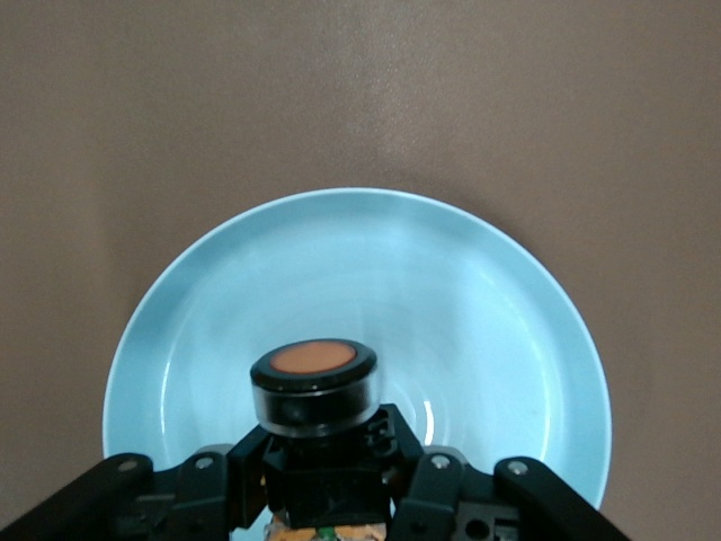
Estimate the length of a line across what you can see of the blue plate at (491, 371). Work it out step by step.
True size ~ 16.6 cm
Edges: (132, 317), (597, 356)
Size in the image = sqrt((597 - 132)**2 + (356 - 317)**2) = 467 px
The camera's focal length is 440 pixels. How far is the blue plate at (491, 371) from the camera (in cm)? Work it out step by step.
Depth = focal length * true size / size in the image = 440 * 16.6 / 467 = 15.6 cm
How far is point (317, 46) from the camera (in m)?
0.163
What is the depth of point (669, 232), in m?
0.170
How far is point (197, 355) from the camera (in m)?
0.170
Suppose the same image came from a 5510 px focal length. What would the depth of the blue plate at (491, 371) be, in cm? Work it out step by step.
Depth = focal length * true size / size in the image = 5510 * 16.6 / 467 = 195.9 cm
